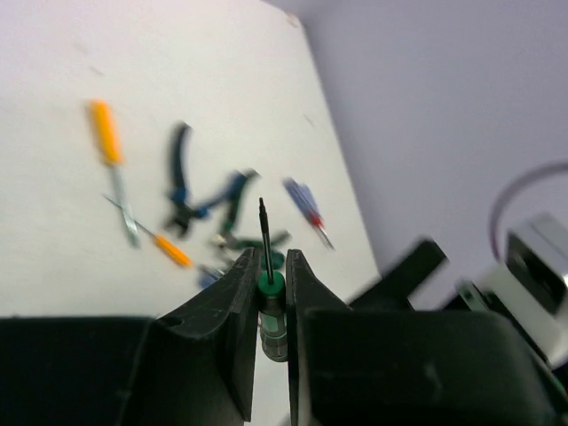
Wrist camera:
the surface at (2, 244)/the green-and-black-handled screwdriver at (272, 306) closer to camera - The green-and-black-handled screwdriver at (272, 306).
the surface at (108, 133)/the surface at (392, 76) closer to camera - The surface at (108, 133).
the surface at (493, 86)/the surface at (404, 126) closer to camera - The surface at (493, 86).
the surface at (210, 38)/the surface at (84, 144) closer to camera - The surface at (84, 144).
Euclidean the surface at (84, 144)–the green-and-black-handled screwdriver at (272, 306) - 312 millimeters.
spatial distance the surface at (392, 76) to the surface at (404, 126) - 111 millimeters.
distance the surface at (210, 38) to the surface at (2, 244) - 400 millimeters.
